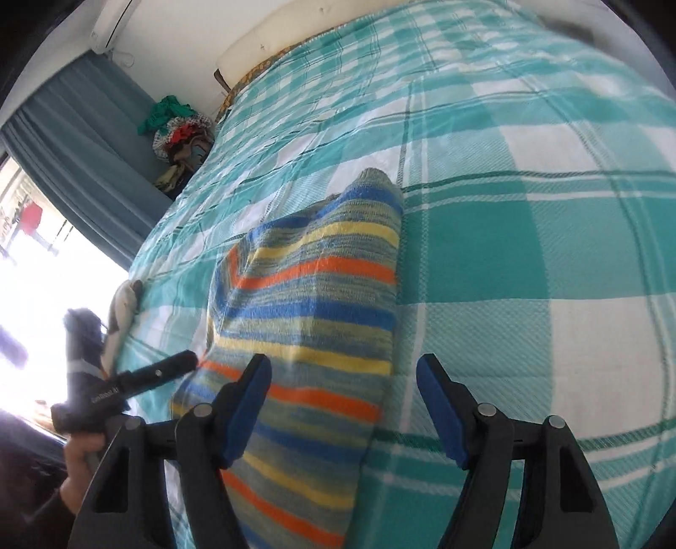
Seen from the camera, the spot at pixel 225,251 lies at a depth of 0.314 m.
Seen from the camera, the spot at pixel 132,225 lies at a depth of 1.378 m.
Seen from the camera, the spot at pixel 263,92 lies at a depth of 1.006 m.
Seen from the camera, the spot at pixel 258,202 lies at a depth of 0.342 m.
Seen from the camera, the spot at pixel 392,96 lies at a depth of 0.334 m.
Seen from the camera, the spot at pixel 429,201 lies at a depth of 0.169 m.
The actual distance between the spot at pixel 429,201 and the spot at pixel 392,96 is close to 0.305 m.
